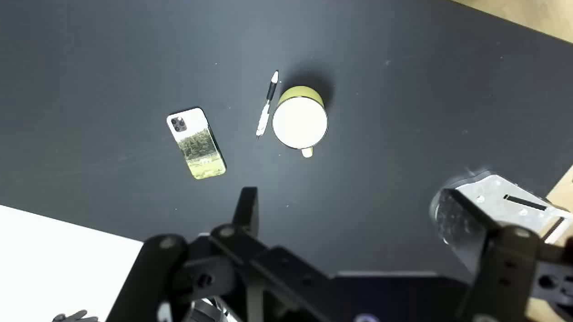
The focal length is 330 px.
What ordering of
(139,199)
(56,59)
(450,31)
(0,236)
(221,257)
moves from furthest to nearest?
(0,236)
(139,199)
(56,59)
(450,31)
(221,257)

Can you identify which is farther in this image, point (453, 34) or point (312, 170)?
point (312, 170)

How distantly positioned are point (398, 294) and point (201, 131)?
24.44 inches

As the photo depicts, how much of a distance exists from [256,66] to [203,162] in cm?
23.3

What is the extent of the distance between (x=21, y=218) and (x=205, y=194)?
1.529ft

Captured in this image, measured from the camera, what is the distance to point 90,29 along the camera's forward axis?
589 mm

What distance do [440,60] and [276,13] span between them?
0.978ft

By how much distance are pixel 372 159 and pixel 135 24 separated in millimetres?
507

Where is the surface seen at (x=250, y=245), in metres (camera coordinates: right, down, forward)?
(-0.012, 0.027, 0.107)

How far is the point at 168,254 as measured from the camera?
0.102 m

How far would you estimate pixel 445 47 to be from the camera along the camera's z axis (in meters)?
0.576

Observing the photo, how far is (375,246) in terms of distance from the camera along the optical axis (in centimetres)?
80.0

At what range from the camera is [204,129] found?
2.186ft

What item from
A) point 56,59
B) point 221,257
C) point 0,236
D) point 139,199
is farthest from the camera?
point 0,236

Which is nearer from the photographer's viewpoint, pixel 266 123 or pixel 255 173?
pixel 266 123

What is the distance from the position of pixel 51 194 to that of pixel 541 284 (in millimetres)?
907

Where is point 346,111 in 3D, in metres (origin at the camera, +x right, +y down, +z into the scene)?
(0.114, -0.095, 0.639)

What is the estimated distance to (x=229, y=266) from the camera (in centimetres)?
10.8

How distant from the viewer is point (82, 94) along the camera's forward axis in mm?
648

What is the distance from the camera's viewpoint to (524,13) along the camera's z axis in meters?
0.548

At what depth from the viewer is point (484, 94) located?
0.611 metres

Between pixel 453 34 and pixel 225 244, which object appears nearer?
pixel 225 244

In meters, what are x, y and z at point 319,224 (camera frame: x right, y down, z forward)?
(0.076, 0.149, 0.775)
